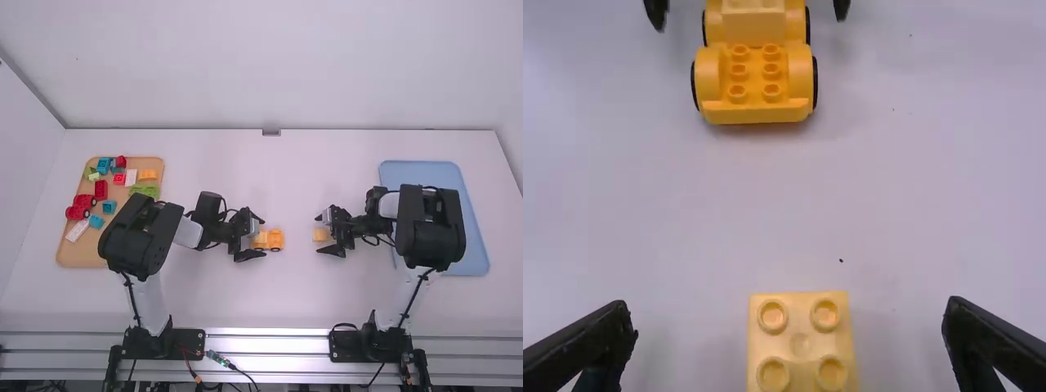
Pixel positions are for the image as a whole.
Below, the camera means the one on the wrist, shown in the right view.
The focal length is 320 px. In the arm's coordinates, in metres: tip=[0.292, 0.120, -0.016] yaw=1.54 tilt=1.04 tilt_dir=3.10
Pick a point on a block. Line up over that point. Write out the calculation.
Block: pixel (801, 347)
Going straight down, the gripper lands at: (787, 320)
Error right in the image ~ 0.004 m
Error up in the image ~ -0.007 m
Image right, in the arm's axes = (cos(yaw), sin(yaw)) = (cos(1.54), sin(1.54)) = (0.031, 1.000)
Image up, in the arm's axes = (-sin(yaw), cos(yaw)) = (-1.000, 0.031)
Move = error right * image right + error up * image up = 0.004 * (0.031, 1.000) + (-0.007) * (-1.000, 0.031) = (0.007, 0.004) m
Target = tip + move = (0.292, 0.120) + (0.007, 0.004) = (0.299, 0.124) m
Distance to move = sqrt(0.007**2 + 0.004**2) = 0.008 m
Lined up before moving (within 0.02 m)? 0.008 < 0.02, so yes
